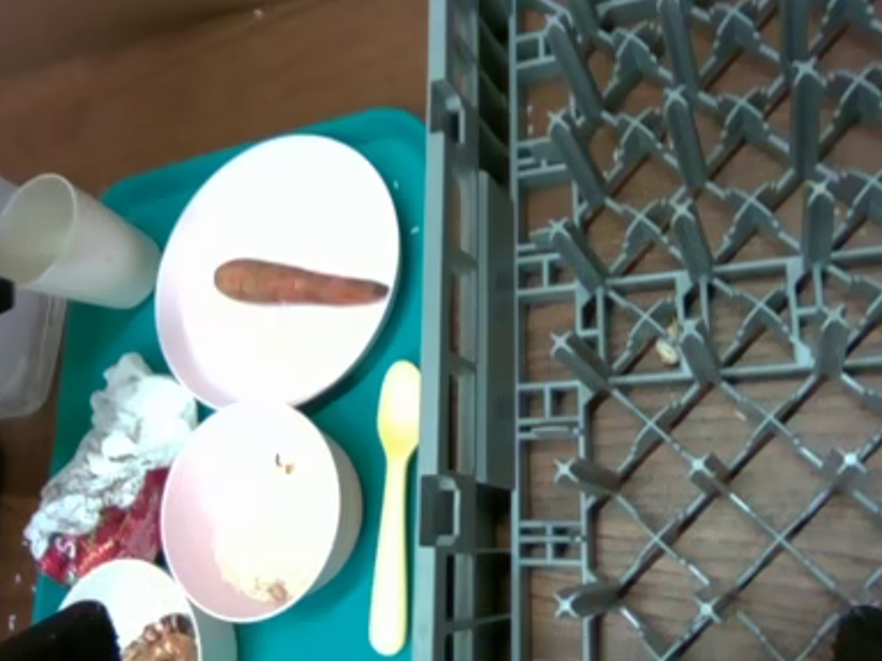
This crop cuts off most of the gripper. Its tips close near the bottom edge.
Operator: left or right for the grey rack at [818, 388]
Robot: Right
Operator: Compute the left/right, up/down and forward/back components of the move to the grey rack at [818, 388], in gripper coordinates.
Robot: Right: 16.0 cm; down: 8.1 cm; forward: 24.3 cm
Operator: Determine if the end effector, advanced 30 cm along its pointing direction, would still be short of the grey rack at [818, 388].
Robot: No
